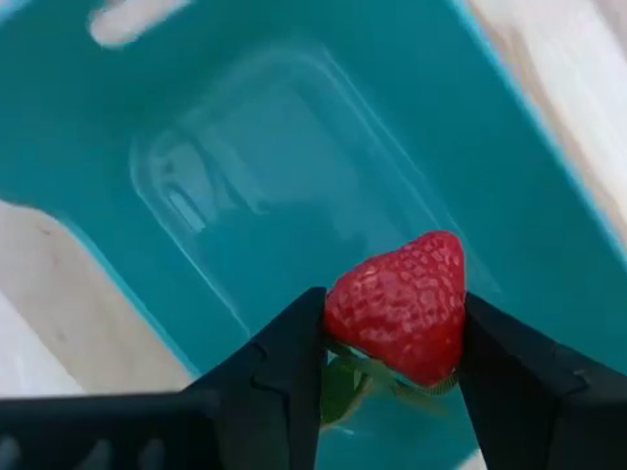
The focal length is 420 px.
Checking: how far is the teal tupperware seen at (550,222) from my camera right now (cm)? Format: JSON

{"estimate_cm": 11.0}

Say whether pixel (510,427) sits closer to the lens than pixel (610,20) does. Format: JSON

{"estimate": true}

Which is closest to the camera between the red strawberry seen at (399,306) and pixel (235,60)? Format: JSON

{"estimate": "red strawberry seen at (399,306)"}

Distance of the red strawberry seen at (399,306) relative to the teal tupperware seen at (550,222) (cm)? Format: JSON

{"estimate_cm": 5.9}

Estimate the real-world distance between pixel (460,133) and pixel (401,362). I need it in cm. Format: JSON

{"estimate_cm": 7.6}

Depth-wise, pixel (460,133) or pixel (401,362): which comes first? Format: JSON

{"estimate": "pixel (401,362)"}

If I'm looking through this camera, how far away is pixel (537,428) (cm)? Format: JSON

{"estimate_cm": 6.2}

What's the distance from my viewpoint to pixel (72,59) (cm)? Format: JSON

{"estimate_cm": 10.5}

